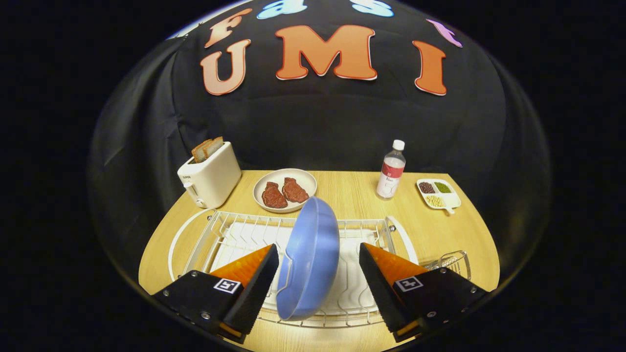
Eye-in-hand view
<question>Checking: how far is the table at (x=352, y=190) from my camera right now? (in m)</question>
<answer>0.490 meters.</answer>
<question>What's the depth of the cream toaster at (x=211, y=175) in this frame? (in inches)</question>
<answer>15.0 inches.</answer>
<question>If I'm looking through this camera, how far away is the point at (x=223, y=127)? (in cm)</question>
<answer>60.7 centimeters.</answer>
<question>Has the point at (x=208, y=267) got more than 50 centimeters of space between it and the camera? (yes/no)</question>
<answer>No.</answer>
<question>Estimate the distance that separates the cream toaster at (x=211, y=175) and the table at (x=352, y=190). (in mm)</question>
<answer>426 millimeters.</answer>
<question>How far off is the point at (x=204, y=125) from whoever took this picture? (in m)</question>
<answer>0.603 meters.</answer>
